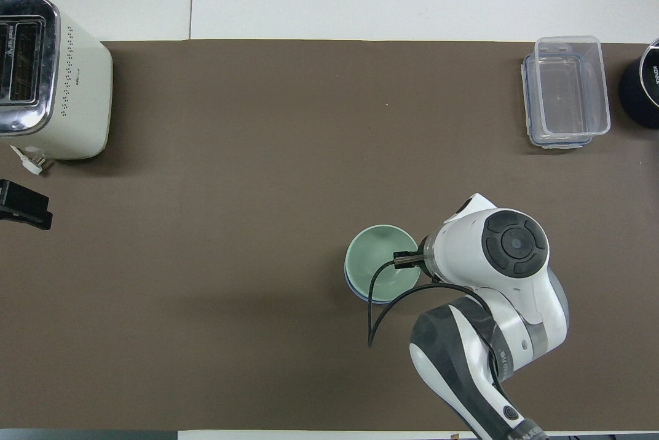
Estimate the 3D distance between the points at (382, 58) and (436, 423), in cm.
74.5
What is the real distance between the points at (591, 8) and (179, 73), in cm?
89.6
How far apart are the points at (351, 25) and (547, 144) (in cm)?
48.5
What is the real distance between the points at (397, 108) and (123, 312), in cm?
69.1
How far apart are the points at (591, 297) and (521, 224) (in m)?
0.53
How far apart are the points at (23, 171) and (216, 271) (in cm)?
45.9
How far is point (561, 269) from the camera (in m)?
0.84
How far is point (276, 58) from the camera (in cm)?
89.6
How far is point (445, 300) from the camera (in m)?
0.84
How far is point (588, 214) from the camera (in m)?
0.85
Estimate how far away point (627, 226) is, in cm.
84.9
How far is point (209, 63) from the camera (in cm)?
89.4
